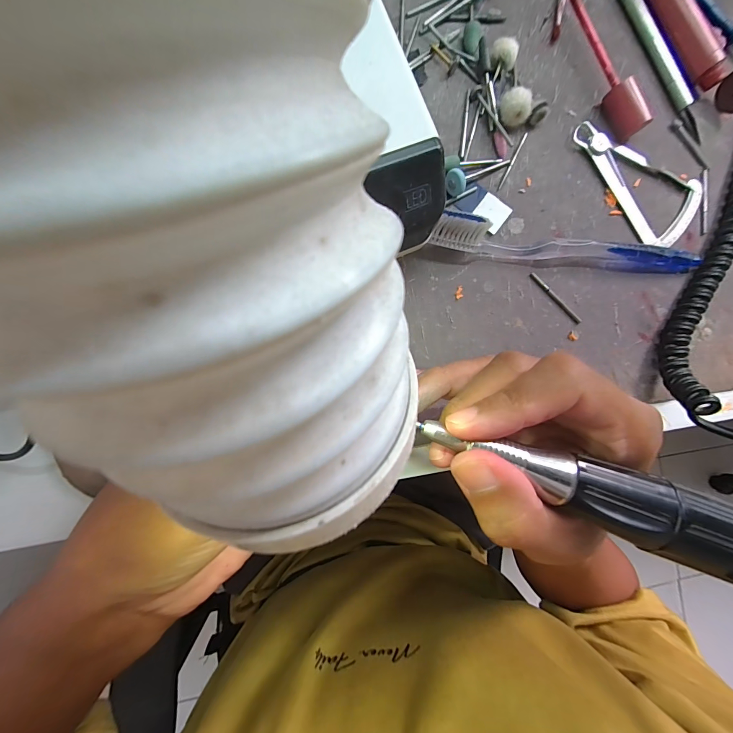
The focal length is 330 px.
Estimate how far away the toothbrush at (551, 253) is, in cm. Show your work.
Edges: (434, 229), (688, 273)
True span across the view ≈ 15.6 cm
Span in the image = √((688 - 434)² + (273 - 229)²) = 258 px
Distance from the camera = focal length × true span / span in the image = 330 × 15.6 / 258 = 20.0 cm
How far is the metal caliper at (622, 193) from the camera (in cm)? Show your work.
Edges: (572, 137), (701, 206)
True span across the view ≈ 9.6 cm
Span in the image = √((701 - 572)² + (206 - 137)²) = 146 px
Distance from the camera = focal length × true span / span in the image = 330 × 9.6 / 146 = 21.7 cm
